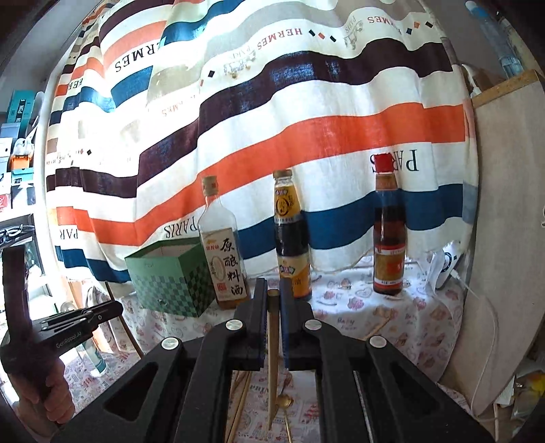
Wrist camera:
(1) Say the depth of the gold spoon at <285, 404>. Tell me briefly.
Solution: Close to 27.6 cm.
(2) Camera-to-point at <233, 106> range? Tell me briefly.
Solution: 33.4 cm or so.
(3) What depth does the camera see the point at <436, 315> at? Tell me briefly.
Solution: 27.8 cm, roughly.
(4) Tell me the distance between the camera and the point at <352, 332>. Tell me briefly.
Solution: Approximately 32.4 cm.
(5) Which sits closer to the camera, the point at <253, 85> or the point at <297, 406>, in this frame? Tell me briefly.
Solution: Looks like the point at <297, 406>.
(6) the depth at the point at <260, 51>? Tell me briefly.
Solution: Maybe 27.3 cm.
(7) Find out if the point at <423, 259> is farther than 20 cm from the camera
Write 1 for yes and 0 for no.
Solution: 1
